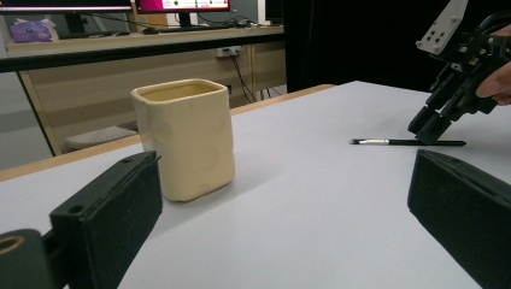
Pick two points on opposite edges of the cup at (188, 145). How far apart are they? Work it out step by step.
Actual size: about 13.3 cm
Edge pixels: (177, 80), (198, 196)
Size in pixels = sqrt((198 - 177)^2 + (196 - 80)^2) = 118 px
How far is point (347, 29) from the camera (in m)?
1.478
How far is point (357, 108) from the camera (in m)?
0.524
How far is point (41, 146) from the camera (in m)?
1.169
